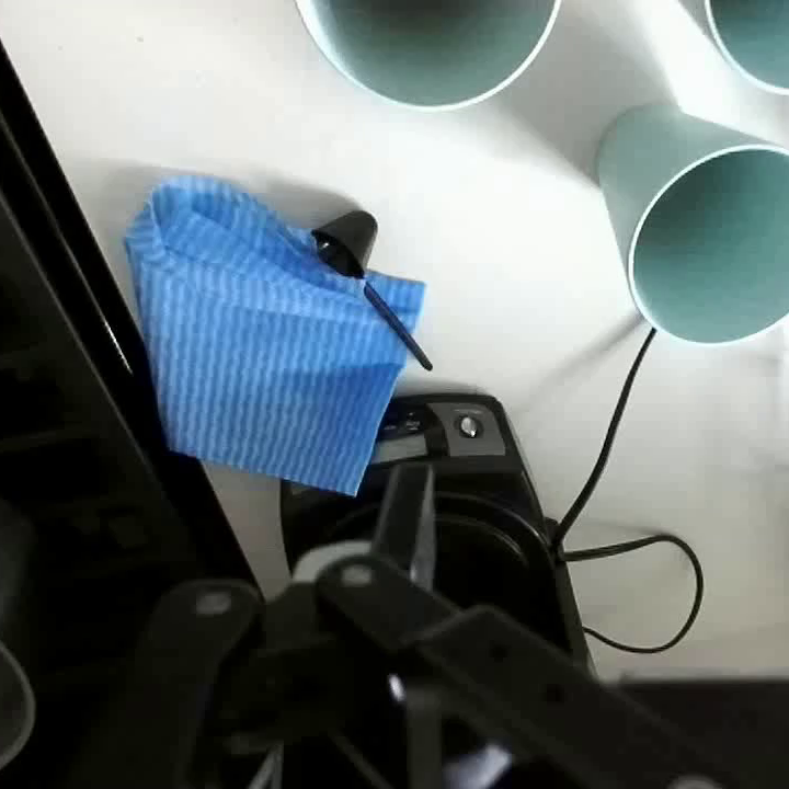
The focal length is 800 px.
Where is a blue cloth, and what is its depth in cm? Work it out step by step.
Location: (277, 354)
Edge pixels: (137, 293), (392, 387)
Size in pixels = √((392 − 137)² + (387 − 293)²) = 272 px
Real size ≈ 14.6 cm
Depth = focal length × real size ÷ size in pixels = 800 × 14.6 ÷ 272 = 42.9 cm
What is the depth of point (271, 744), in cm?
11.3
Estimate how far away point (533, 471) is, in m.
0.551
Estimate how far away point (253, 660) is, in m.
0.105
